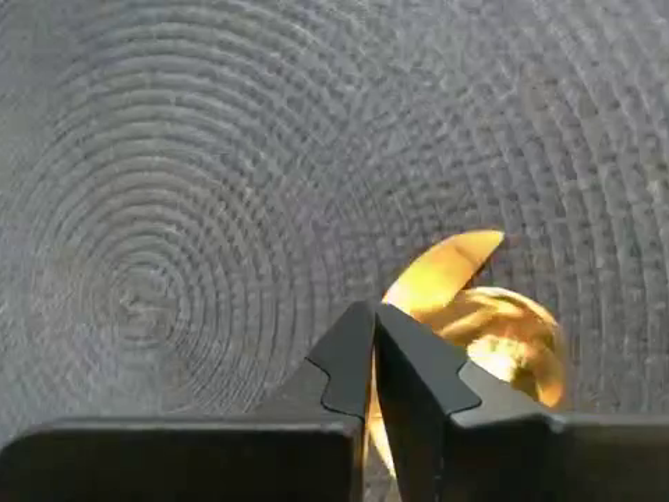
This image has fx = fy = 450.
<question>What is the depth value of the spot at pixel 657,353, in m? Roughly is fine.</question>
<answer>0.11 m</answer>
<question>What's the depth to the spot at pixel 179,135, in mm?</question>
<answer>150 mm</answer>
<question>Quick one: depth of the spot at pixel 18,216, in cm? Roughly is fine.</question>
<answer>17 cm</answer>
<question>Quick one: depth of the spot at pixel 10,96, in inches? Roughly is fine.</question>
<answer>7 in</answer>
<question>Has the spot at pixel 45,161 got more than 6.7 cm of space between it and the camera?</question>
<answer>yep</answer>
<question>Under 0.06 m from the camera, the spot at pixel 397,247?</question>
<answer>nope</answer>
